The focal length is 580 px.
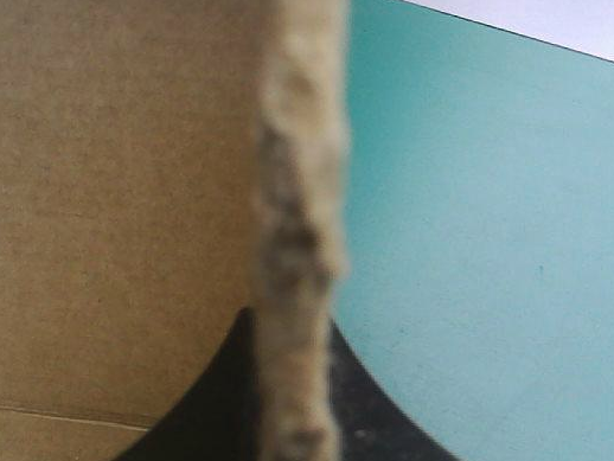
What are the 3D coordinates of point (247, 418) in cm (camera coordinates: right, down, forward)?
(-0.8, 2.5, 8.1)

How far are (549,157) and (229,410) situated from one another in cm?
48.2

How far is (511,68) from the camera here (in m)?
0.55

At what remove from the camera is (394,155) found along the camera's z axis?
1.715 ft

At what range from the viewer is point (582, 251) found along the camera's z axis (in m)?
0.47

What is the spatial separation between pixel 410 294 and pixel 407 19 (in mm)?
287

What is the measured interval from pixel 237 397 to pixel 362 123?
47.6 cm

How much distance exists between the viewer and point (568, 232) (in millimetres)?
475

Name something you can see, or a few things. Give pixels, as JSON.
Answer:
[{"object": "cover", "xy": [77, 199]}]

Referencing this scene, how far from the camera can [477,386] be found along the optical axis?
0.44m

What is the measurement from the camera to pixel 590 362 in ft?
1.42

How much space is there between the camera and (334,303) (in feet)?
1.55

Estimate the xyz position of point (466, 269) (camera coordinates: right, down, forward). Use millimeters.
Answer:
(125, 30, 472)

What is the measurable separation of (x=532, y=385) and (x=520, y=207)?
14.0 centimetres

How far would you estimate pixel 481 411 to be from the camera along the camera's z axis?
1.409ft
